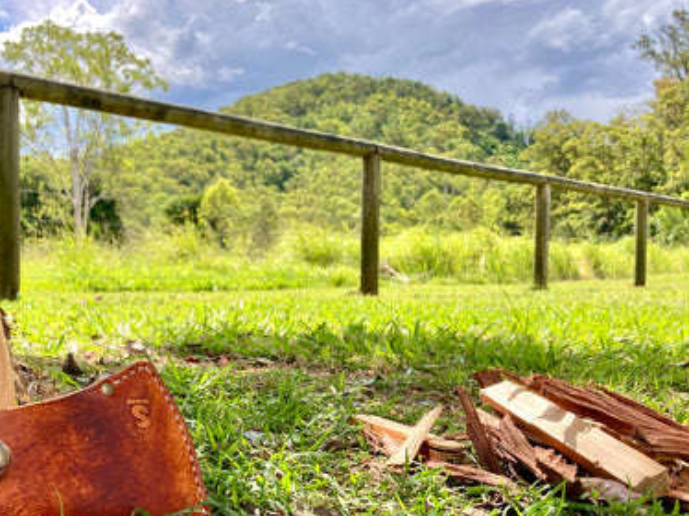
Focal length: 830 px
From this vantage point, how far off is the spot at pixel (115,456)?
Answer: Roughly 1.77 m from the viewpoint.
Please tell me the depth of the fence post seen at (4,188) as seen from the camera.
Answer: The depth is 3.86 m.
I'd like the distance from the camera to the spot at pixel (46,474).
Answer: It's 1.71 m away.
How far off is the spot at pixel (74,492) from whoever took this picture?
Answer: It's about 1.73 m away.
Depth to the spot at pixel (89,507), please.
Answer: 1.74 m from the camera.
